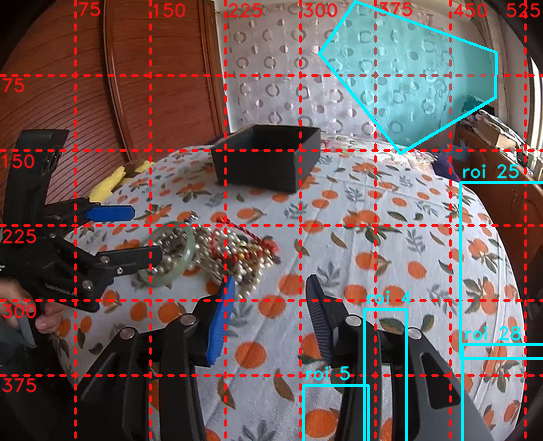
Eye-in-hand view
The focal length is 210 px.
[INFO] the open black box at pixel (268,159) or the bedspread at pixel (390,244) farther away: The open black box
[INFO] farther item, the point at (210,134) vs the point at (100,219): The point at (210,134)
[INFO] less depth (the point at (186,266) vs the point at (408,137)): The point at (186,266)
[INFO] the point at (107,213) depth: 17 cm
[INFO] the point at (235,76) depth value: 184 cm
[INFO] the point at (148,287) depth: 17 cm
